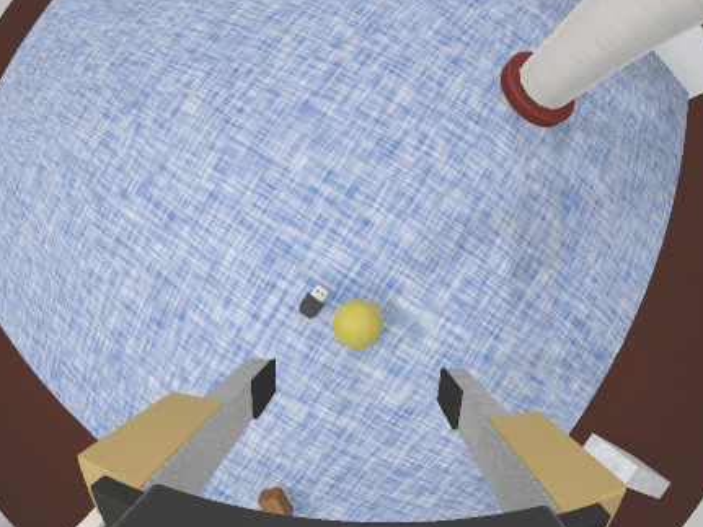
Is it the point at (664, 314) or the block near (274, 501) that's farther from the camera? point at (664, 314)
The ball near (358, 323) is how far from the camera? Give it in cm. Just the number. 24.8
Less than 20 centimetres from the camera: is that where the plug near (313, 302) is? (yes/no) no
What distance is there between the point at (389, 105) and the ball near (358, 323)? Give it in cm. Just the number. 20.6
